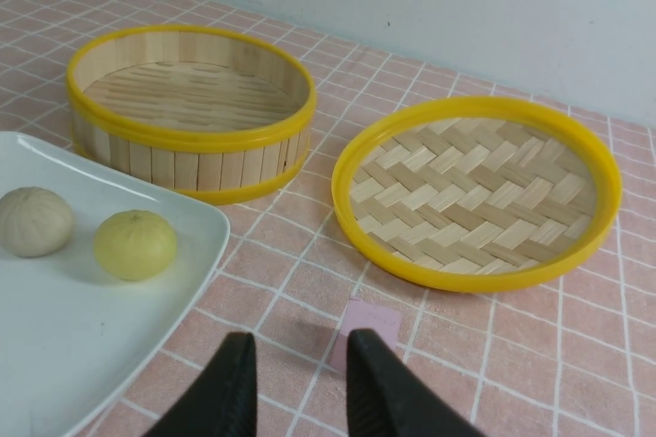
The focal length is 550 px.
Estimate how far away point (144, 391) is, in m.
0.326
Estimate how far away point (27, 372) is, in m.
0.323
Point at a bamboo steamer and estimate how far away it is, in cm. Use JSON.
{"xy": [191, 98], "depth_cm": 55.1}
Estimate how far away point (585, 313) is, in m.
0.419
